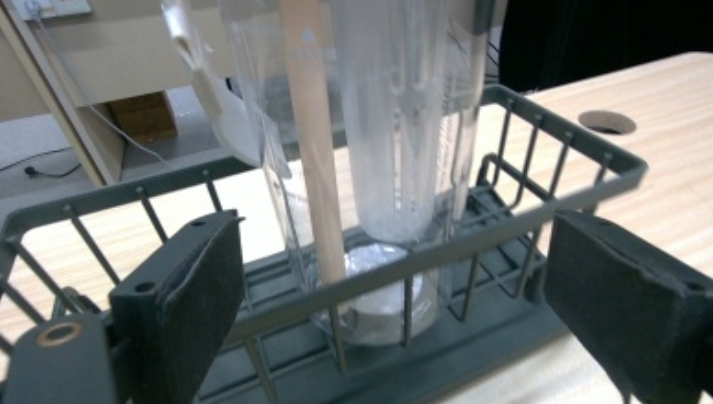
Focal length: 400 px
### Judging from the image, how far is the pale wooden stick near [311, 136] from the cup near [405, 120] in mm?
Approx. 25 mm.

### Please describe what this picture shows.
A dark wire basket stands on a light wood-grain table between two gripper fingers, holding a clear container with a wooden stick and translucent plastic items in it.

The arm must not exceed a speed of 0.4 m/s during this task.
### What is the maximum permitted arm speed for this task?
The maximum permitted arm speed is 0.4 m/s.

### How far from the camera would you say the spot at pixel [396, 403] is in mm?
Approx. 177 mm.

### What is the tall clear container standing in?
In a dark wire basket

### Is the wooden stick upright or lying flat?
The wooden stick is upright.

